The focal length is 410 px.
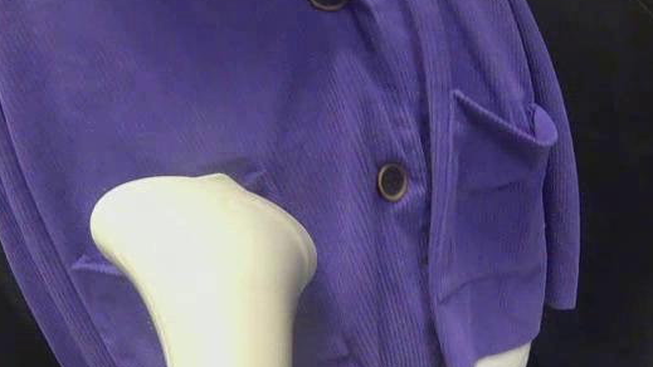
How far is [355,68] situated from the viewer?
22.3cm

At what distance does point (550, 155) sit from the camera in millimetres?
316

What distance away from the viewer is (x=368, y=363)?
238 mm

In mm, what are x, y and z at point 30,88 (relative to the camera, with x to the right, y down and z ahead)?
(-151, -68, 176)

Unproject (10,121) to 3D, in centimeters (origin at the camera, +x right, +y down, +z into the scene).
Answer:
(-16.4, -4.9, 17.4)

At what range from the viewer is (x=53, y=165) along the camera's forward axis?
0.187 meters

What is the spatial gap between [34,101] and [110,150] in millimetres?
55

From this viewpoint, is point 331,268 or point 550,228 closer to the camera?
point 331,268

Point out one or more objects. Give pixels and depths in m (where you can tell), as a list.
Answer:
- white garment steamer (217, 345)
- purple jacket (217, 68): 0.208 m

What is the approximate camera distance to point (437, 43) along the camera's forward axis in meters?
0.234

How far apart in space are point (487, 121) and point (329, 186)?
0.353 ft

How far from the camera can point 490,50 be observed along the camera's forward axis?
256 millimetres

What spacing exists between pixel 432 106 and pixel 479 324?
0.187 metres

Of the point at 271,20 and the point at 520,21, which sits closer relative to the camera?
the point at 271,20

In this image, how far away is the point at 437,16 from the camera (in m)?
0.232

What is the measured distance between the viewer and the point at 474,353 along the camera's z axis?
0.959 feet

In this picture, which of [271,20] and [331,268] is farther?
[331,268]

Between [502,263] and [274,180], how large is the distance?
182mm
